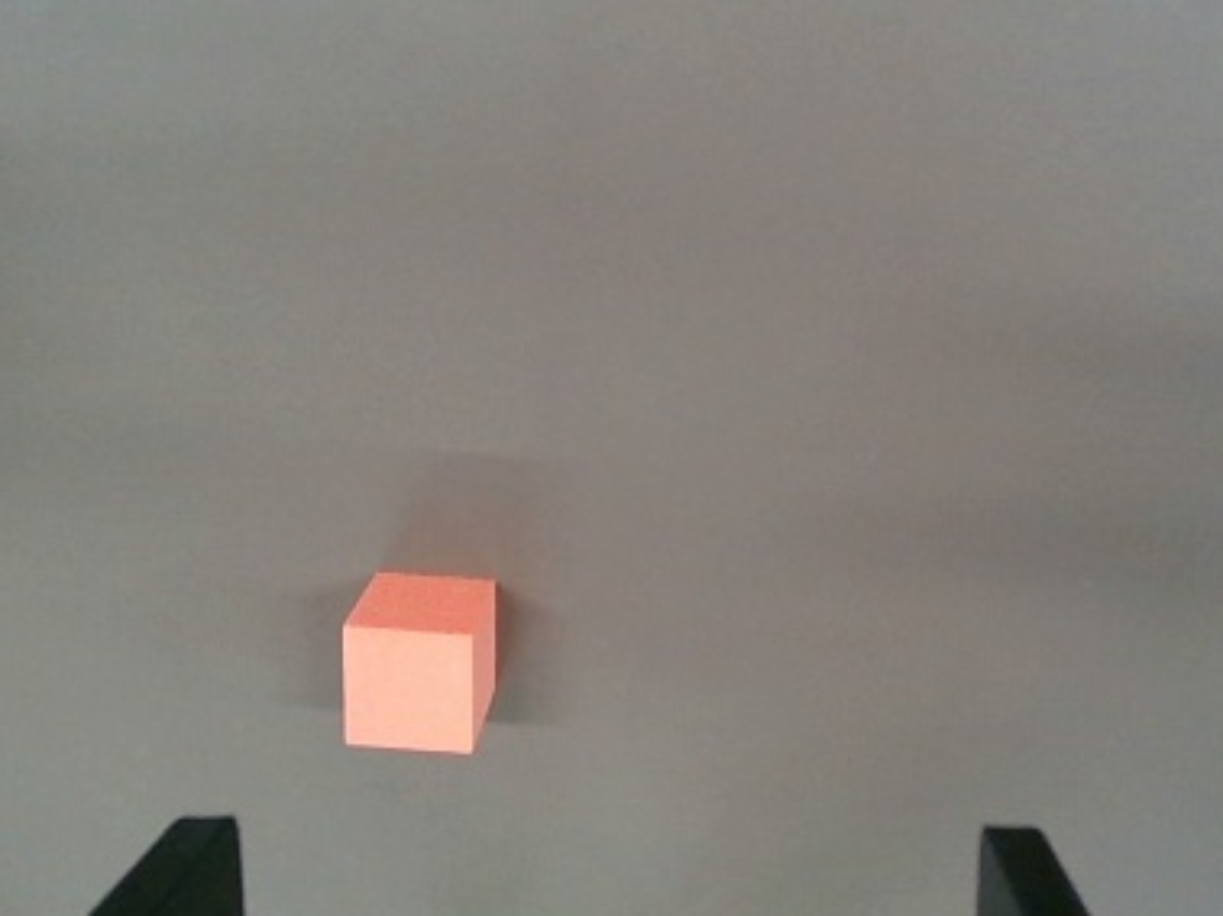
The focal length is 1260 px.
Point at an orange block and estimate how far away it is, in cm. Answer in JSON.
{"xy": [418, 632], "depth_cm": 57.7}
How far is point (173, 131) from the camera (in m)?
0.558
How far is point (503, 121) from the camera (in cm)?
55.5
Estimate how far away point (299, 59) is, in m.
0.548
